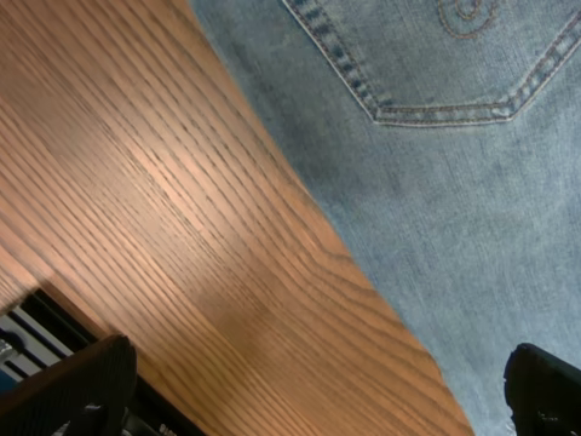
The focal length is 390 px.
right shift needed to reach the back pocket?
Yes
lateral/vertical alignment correction for the jeans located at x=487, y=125
No need to be exact. Say it as you would aloud.
Eight centimetres to the right and three centimetres up
Range to the back pocket? No need to be exact. Say it as you would aloud.
Nineteen centimetres
Find the depth of the jeans. No need to be exact. Say it as you would aloud.
Twenty centimetres
